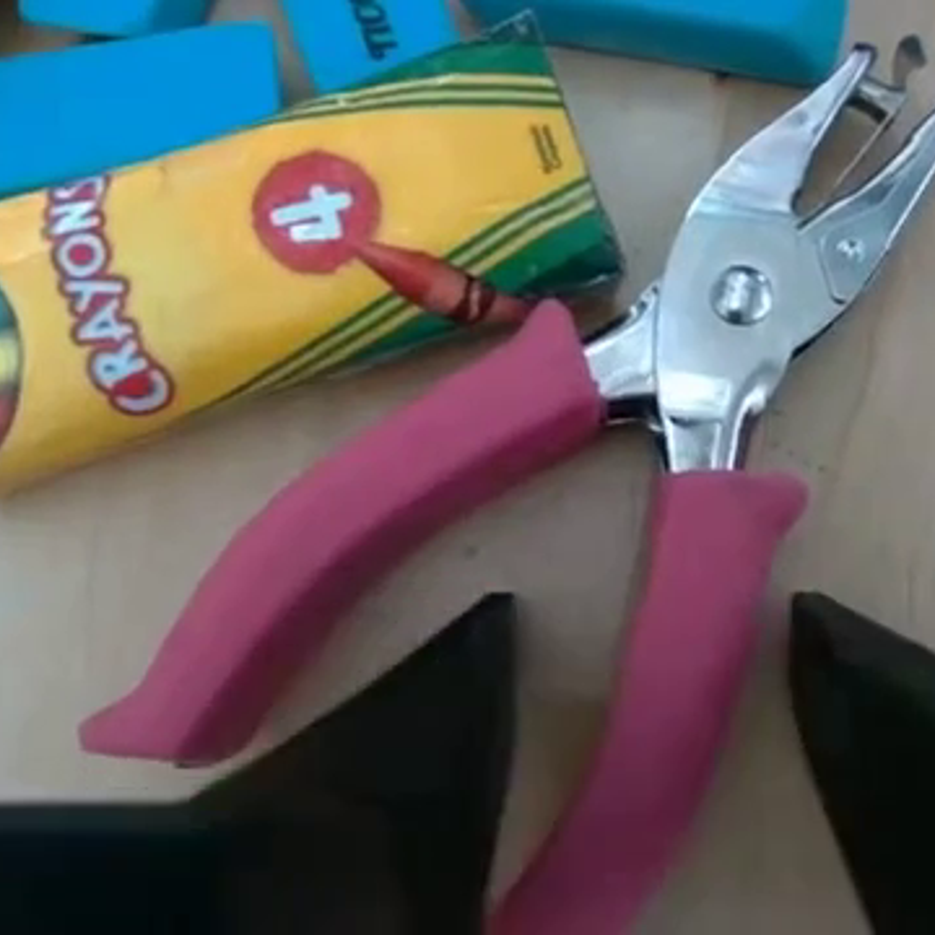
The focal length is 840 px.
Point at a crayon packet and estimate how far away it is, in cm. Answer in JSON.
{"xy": [219, 274], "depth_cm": 9.2}
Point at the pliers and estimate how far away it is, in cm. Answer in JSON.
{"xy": [767, 274], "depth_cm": 9.4}
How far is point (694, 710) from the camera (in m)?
0.086
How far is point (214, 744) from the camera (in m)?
0.088
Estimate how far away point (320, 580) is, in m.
0.088
